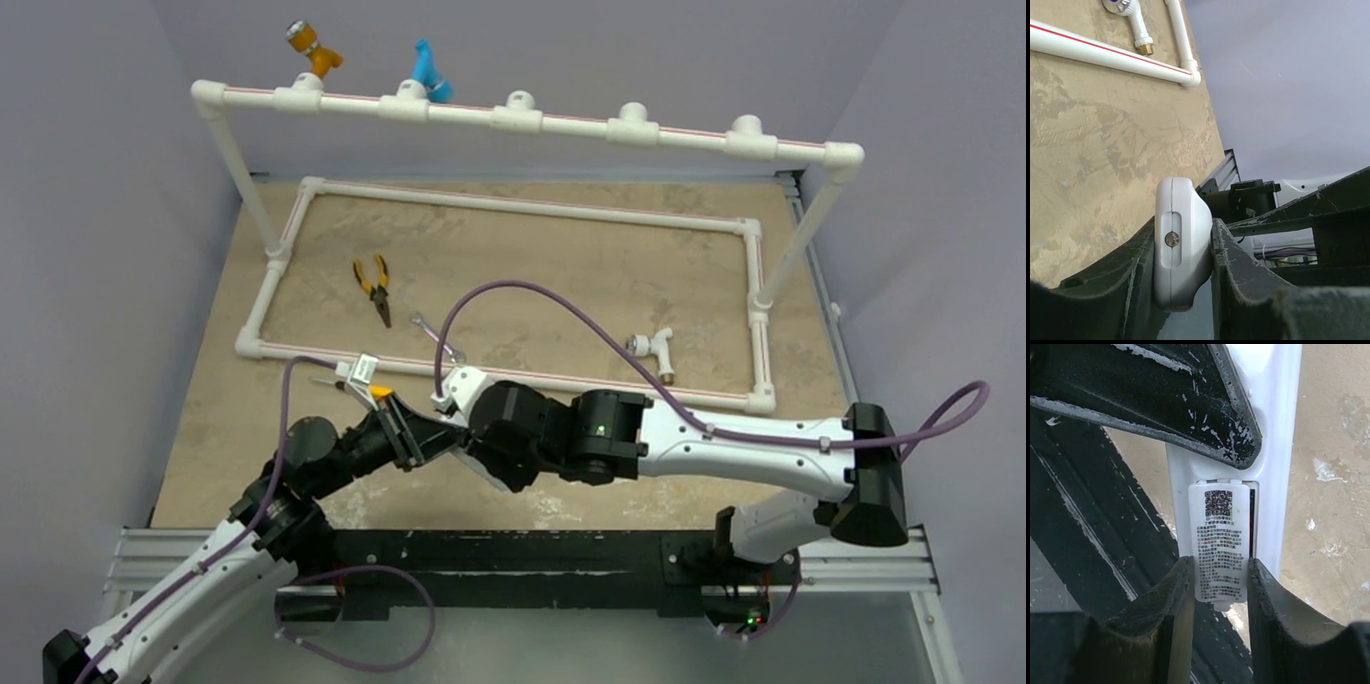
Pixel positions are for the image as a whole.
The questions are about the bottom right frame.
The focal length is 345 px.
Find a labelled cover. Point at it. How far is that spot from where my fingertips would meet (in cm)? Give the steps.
Where the fingertips would meet: at (1222, 566), depth ≈ 14.8 cm
Labelled cover: at (1221, 524), depth ≈ 14.1 cm
Ahead = object depth - fingertip depth = 14.1 - 14.8 = -0.7 cm
Right of the fingertips ≈ 0.0 cm
Down from the fingertips ≈ -1.8 cm
Distance = √(ahead² + right² + down²) = √((-0.7)² + 0.0² + (-1.8)²) = 1.9 cm
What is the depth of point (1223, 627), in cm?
31.8
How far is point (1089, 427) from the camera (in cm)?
29.0
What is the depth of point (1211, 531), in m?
0.14
